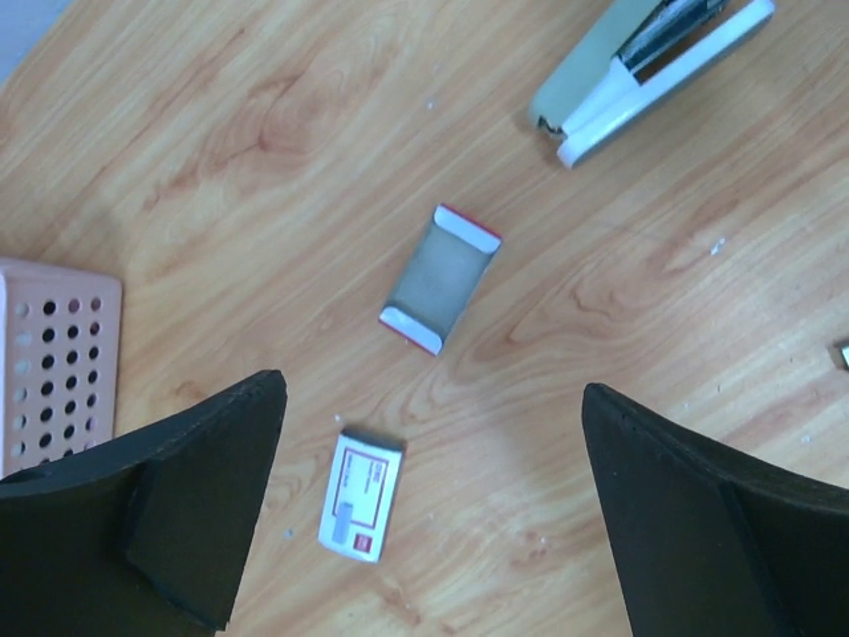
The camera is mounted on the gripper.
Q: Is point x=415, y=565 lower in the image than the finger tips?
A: yes
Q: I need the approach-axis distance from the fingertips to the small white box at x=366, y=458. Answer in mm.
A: 45
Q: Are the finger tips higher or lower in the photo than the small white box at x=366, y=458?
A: higher
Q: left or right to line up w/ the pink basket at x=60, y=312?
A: left
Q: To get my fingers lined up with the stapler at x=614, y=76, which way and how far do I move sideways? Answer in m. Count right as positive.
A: +0.079
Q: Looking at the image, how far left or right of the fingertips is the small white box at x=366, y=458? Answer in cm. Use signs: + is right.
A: -3.7
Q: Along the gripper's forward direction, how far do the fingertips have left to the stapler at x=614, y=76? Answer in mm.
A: 154
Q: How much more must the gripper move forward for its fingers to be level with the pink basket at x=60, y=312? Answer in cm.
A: 10.1
